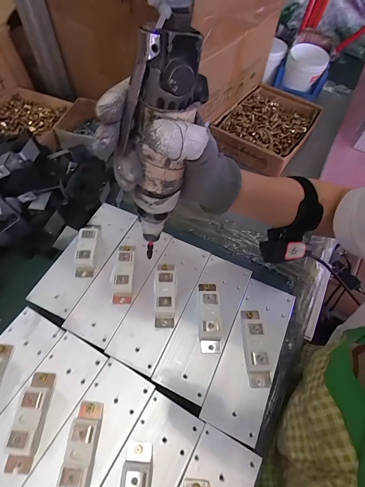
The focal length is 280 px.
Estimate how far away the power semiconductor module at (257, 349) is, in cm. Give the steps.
Endpoints: (252, 310), (260, 388)
Physical span ≈ 9.6 cm
Apparent span = √((260 − 252)² + (388 − 310)²) = 78 px
Distance from the camera = focal length × physical span ÷ apparent span = 280 × 9.6 ÷ 78 = 34.5 cm
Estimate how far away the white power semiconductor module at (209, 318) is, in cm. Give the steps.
Endpoints: (209, 283), (210, 354)
Physical span ≈ 9.1 cm
Apparent span = √((210 − 209)² + (354 − 283)²) = 71 px
Distance from the camera = focal length × physical span ÷ apparent span = 280 × 9.1 ÷ 71 = 35.9 cm
